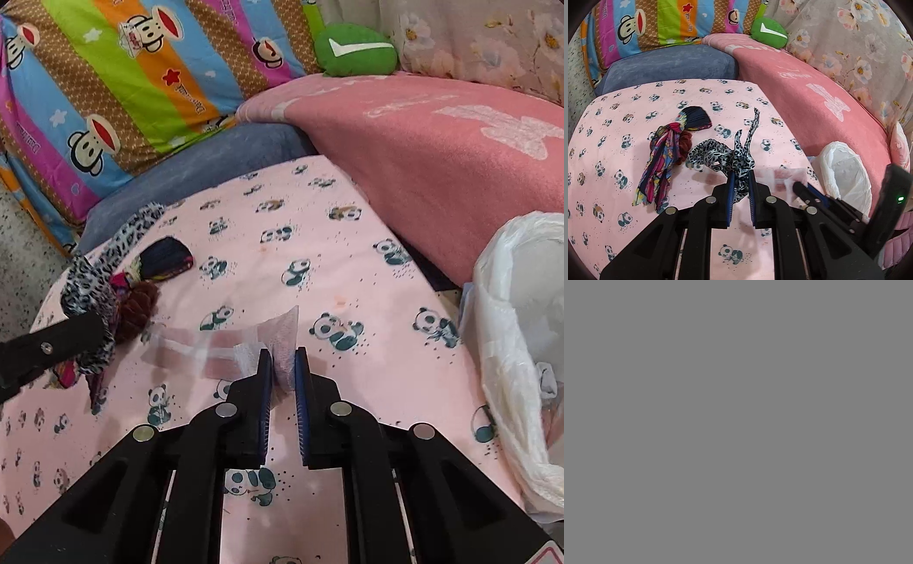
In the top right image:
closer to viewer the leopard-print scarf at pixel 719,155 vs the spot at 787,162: leopard-print scarf at pixel 719,155
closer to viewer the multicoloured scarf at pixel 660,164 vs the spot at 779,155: multicoloured scarf at pixel 660,164
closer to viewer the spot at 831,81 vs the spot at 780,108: spot at 780,108
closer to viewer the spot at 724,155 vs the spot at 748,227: spot at 724,155
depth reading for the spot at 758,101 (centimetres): 38.3
